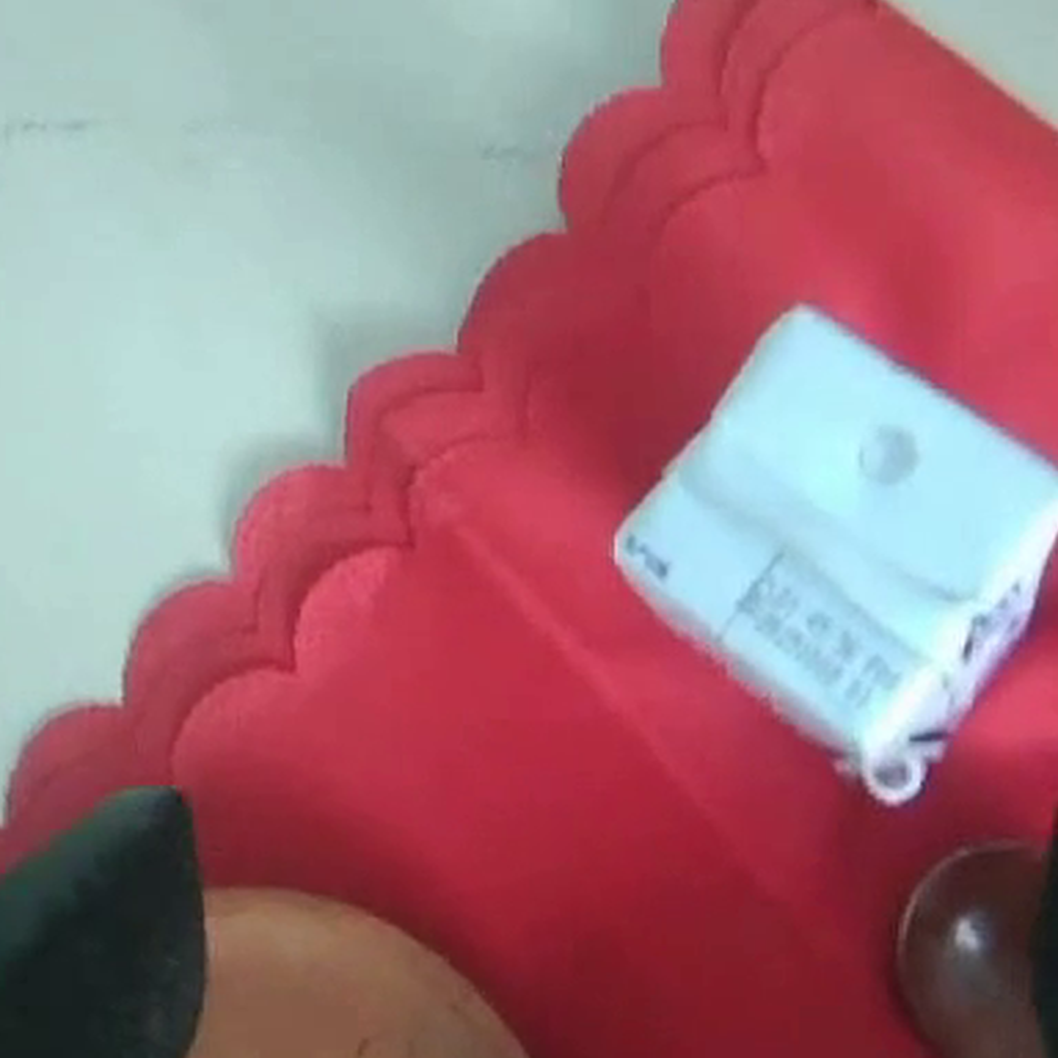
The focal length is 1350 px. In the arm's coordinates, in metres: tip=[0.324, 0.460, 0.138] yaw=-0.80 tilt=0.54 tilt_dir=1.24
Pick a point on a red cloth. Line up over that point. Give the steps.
Red cloth: pixel (422, 714)
Spot straight below the gripper: (800, 763)
Offset right in the picture ≈ -0.081 m
Offset up in the picture ≈ 0.007 m
Picture right, in the arm's axes = (cos(yaw), sin(yaw)) = (cos(-0.80), sin(-0.80)) = (0.697, -0.717)
Picture up, in the arm's axes = (-sin(yaw), cos(yaw)) = (0.717, 0.697)
Move = offset right * picture right + offset up * picture up = -0.081 * (0.697, -0.717) + 0.007 * (0.717, 0.697) = (-0.051, 0.063) m
New position = tip + move = (0.324, 0.460) + (-0.051, 0.063) = (0.273, 0.523) m
Distance to move = sqrt((-0.051)^2 + 0.063^2) = 0.081 m
Lined up before moving (within 0.02 m)? 0.081 >= 0.02, so no
